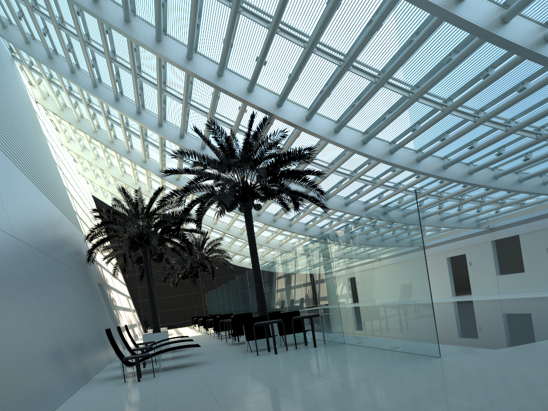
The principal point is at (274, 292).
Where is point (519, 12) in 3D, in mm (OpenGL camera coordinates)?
(4343, 4951, -8257)

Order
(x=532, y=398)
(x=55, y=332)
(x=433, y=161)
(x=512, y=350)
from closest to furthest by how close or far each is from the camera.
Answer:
(x=532, y=398) < (x=512, y=350) < (x=55, y=332) < (x=433, y=161)

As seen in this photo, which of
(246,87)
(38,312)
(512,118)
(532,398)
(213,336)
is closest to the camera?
(532,398)

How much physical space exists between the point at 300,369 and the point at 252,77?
29.1 ft

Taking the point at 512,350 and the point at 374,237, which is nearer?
the point at 512,350

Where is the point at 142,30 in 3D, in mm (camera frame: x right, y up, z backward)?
(-3712, 7374, -13128)

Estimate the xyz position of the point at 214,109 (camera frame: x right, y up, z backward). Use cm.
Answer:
(-201, 621, -1583)

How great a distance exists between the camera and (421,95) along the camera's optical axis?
11.4m

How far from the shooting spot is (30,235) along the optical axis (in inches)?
418

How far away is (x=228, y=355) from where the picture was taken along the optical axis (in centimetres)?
1228

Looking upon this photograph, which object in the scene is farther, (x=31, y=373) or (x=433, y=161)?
(x=433, y=161)

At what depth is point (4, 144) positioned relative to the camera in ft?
38.3

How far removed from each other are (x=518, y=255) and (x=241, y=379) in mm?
22117

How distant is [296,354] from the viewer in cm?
1037

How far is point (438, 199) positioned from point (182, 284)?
29.2 meters

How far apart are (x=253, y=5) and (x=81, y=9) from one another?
6867 mm

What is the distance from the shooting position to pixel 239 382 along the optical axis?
7.66m

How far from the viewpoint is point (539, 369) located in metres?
5.48

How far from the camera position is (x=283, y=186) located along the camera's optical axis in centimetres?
1311

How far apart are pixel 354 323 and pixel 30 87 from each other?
22.3 metres

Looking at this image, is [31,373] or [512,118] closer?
[31,373]

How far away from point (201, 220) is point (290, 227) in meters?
14.1

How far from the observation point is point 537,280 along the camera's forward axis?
66.8 ft
